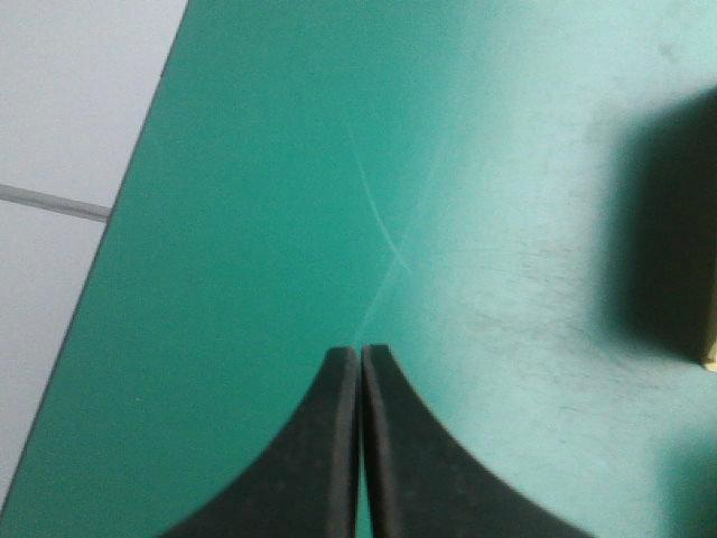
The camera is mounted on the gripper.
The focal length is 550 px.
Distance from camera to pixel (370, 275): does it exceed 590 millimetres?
nope
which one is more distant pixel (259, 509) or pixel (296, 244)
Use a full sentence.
Between pixel (296, 244) and pixel (259, 509), the one that lies farther from the camera is pixel (296, 244).
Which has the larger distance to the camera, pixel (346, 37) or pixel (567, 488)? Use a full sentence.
In this photo, of pixel (346, 37) and pixel (567, 488), the more distant one is pixel (346, 37).
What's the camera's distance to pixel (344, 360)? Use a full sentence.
Pixel (344, 360) has a depth from the camera of 107 millimetres.
